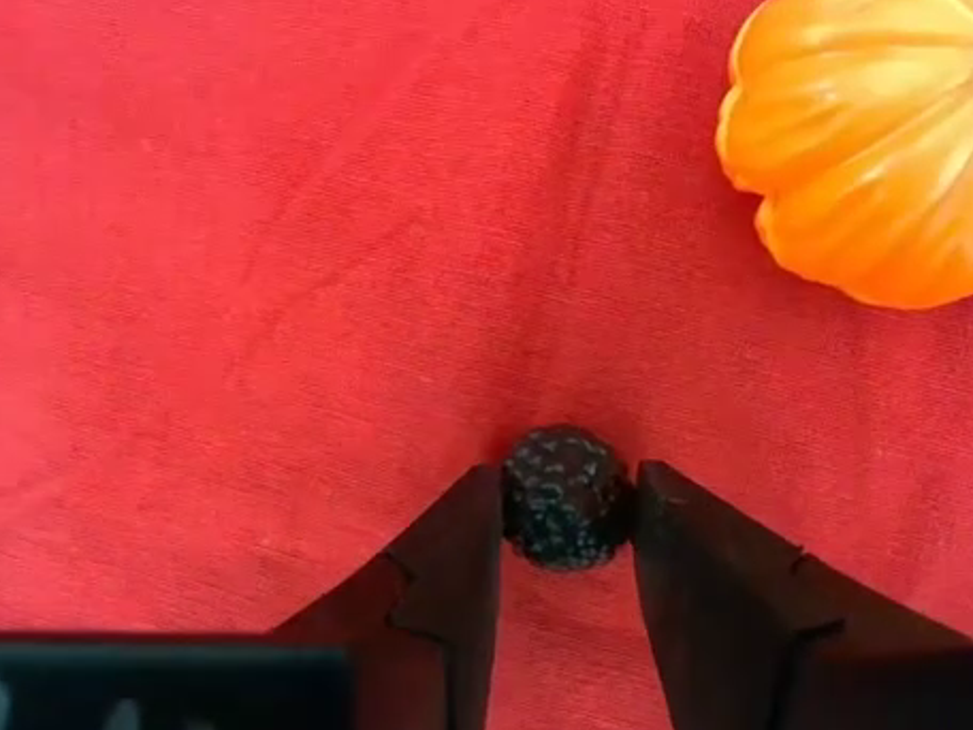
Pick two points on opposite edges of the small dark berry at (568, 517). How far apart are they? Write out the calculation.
True span ≈ 2.0 cm
Endpoints: (568, 427), (568, 568)
Apparent span = 568 - 427 = 141 px
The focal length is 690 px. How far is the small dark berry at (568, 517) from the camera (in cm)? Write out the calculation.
Depth = focal length * true span / apparent span = 690 * 2.0 / 141 = 9.8 cm
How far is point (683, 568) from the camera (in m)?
0.076
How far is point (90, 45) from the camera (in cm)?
11.4
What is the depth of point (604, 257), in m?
0.107
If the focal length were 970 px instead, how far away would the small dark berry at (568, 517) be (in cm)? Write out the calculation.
Depth = focal length * true span / apparent span = 970 * 2.0 / 141 = 13.8 cm
